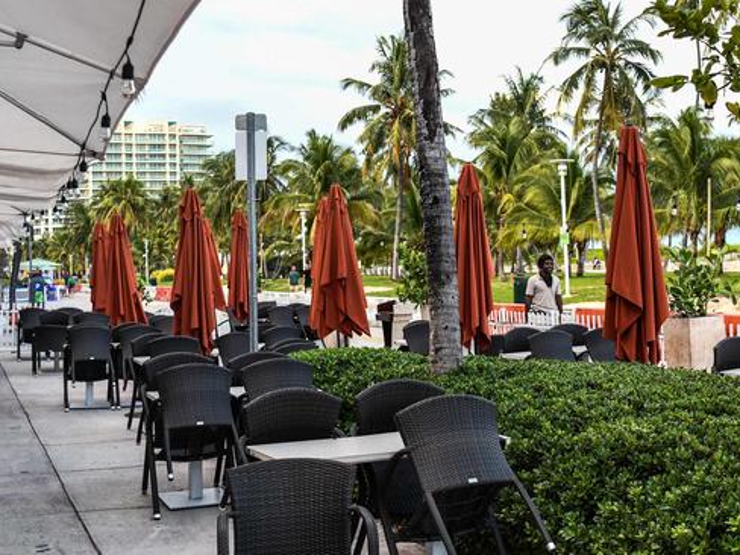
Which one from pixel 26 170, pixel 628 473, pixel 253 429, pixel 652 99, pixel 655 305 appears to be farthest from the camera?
pixel 652 99

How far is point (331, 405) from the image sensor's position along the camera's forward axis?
5606mm

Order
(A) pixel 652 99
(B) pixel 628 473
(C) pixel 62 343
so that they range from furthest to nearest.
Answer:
1. (A) pixel 652 99
2. (C) pixel 62 343
3. (B) pixel 628 473

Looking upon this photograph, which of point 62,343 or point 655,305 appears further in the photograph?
point 62,343

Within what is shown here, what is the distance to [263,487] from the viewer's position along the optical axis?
155 inches

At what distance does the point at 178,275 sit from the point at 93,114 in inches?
124

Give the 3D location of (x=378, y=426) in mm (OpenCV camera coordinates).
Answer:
(51, 899, 5649)

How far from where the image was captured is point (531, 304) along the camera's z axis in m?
13.5

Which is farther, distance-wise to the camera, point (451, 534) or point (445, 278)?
point (445, 278)

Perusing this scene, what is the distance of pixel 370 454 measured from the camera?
4849mm

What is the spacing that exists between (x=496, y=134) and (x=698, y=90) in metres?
47.7

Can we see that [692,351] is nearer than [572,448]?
No

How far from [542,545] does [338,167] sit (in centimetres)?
5507

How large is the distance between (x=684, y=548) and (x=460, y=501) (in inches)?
54.2

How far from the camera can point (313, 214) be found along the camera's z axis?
57296mm

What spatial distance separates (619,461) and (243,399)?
365 centimetres

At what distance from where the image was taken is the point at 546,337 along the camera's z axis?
9.96m

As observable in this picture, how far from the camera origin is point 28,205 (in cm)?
1376

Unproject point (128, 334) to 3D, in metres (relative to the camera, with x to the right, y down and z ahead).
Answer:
(-3.02, 0.71, 11.82)

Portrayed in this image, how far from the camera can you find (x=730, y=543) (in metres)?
3.31

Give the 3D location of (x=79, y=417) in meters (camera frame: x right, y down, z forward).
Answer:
(-3.48, 1.68, 11.34)

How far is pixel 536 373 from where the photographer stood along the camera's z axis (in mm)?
7099

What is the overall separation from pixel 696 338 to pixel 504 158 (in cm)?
3931
